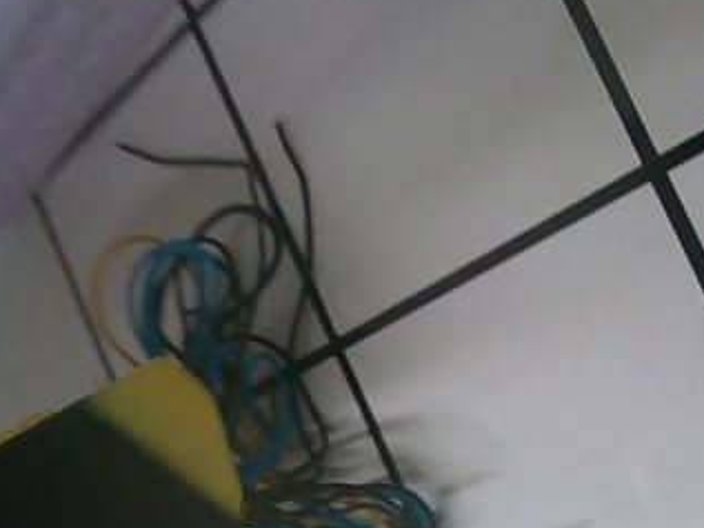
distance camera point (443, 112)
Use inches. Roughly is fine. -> Around 8 in.
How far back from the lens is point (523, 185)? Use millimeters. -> Roughly 196 mm.
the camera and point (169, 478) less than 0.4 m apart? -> yes
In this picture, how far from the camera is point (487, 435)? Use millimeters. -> The camera is 210 mm from point (487, 435).
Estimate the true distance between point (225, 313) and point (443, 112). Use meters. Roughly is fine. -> About 0.09 m.
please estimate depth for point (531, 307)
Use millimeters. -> I'd say 198 mm.
